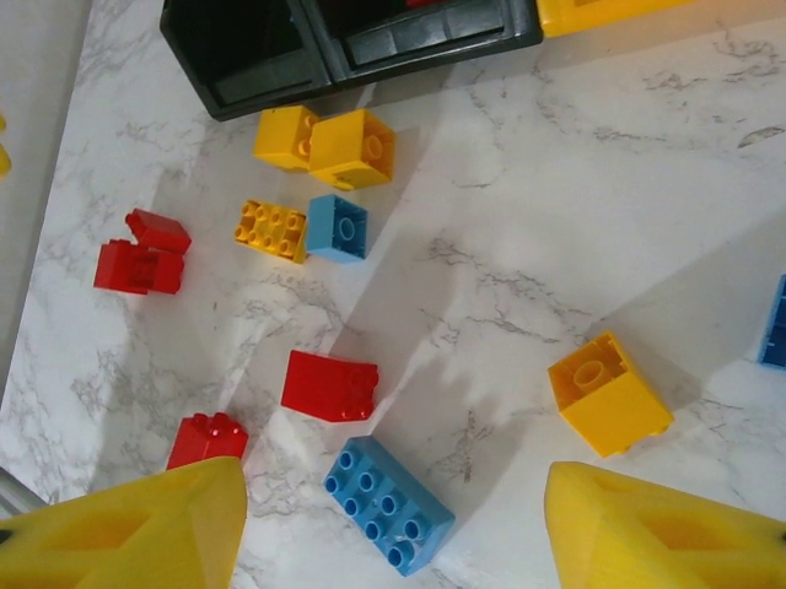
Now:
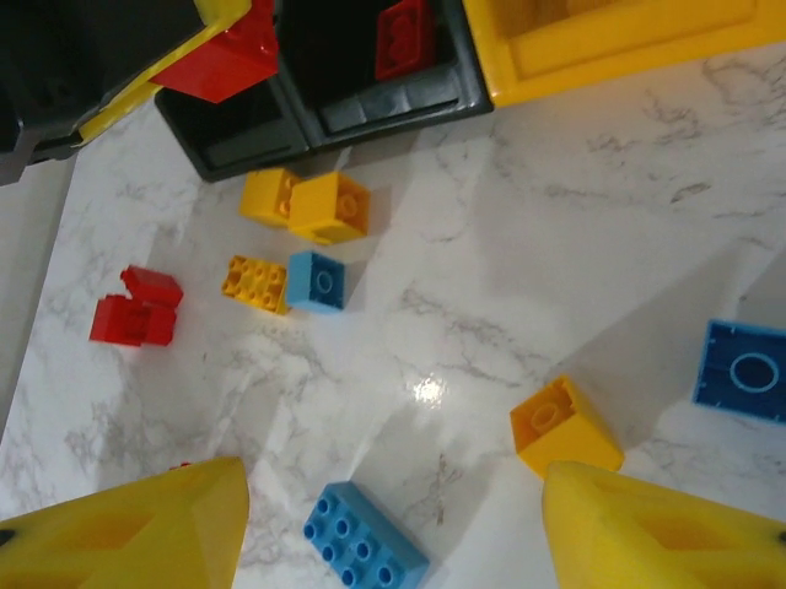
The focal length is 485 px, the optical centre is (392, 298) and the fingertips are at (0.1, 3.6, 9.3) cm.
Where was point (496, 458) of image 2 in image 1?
[529, 415]
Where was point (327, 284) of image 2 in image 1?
[349, 231]
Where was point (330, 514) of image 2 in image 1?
[354, 468]
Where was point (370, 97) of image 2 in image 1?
[402, 25]
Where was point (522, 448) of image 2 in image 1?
[564, 406]
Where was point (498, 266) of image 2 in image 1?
[537, 215]
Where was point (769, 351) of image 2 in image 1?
out of view
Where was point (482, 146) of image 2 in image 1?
[523, 83]
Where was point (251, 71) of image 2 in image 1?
out of view
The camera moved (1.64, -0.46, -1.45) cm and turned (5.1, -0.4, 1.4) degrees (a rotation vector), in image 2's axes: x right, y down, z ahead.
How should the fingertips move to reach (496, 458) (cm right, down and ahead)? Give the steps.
Match in image 1: (529, 415)
Lens distortion: small
Without the rotation = (529, 415) rotated by (-5.1, 0.4, -1.4) degrees = (540, 459)
Shift in x = 540 − 496 = 44 px
Pixels from centre = 540 − 392 = 148 px
Depth = (focal length × move right − pixels from centre × move ahead) / shift = (485 × 1.64 − 148 × (-1.45)) / 44 = (795.4 − (-214.6)) / 44 = 1010 / 44 = 23.0 cm
Right of the camera = (x − centre x) × depth / focal length = (496 − 392) × 23.0 / 485 = 4.9 cm
Down from the camera = (y − centre y) × depth / focal length = (458 − 298) × 23.0 / 485 = 7.6 cm
From the fingertips = (right, down, depth) − fingertips = (4.9, 7.6, 23.0) − (0.1, 3.6, 9.3) = (4.8, 4.0, 13.7) cm
Between the fingers? no
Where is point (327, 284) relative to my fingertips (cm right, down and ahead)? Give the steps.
Match in image 1: (349, 231)
Lens distortion: small
Without the rotation = (349, 231) rotated by (-5.1, 0.4, -1.4) degrees = (352, 276)
Shift in x = 352 − 327 = 25 px
Pixels from centre = 352 − 392 = -40 px
Depth = (focal length × move right − pixels from centre × move ahead) / shift = (485 × 1.64 − (-40) × (-1.45)) / 25 = (795.4 − 58) / 25 = 737.4 / 25 = 29.5 cm
Right of the camera = (x − centre x) × depth / focal length = (327 − 392) × 29.5 / 485 = -4.0 cm
Down from the camera = (y − centre y) × depth / focal length = (284 − 298) × 29.5 / 485 = -0.9 cm
From the fingertips = (right, down, depth) − fingertips = (-4.0, -0.9, 29.5) − (0.1, 3.6, 9.3) = (-4.1, -4.5, 20.2) cm
Between the fingers? no
